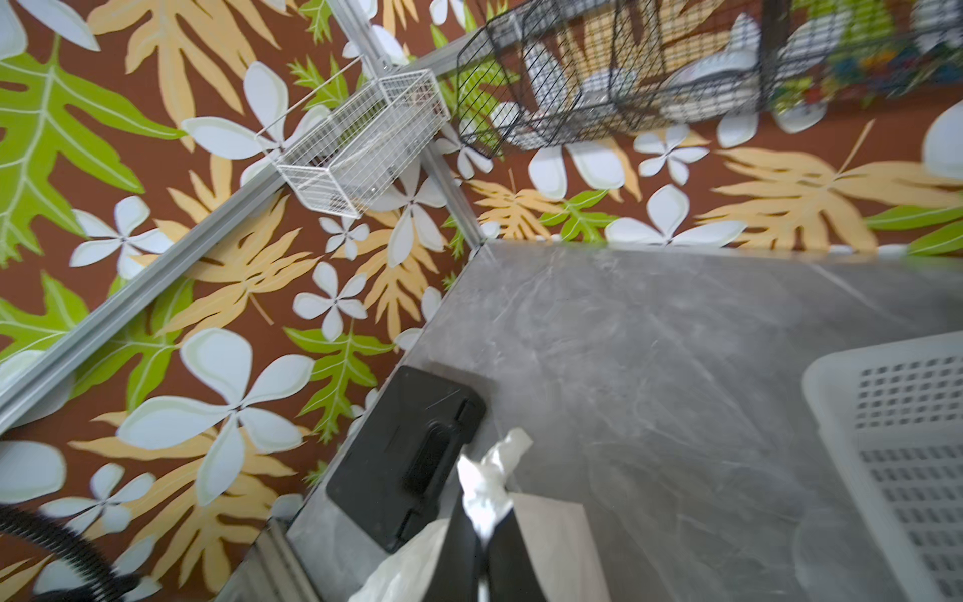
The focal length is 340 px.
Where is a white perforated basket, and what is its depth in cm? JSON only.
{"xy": [342, 164], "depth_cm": 47.9}
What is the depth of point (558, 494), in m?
0.44
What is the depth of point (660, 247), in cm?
62.8
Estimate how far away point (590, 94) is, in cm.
49.9
